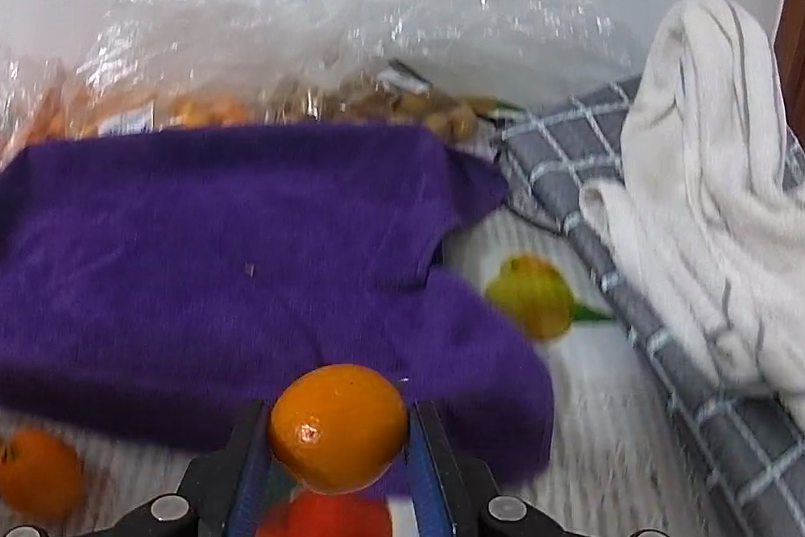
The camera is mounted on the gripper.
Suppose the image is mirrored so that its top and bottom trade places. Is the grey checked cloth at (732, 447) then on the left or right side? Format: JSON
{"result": "right"}
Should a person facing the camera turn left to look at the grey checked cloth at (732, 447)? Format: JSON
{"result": "yes"}
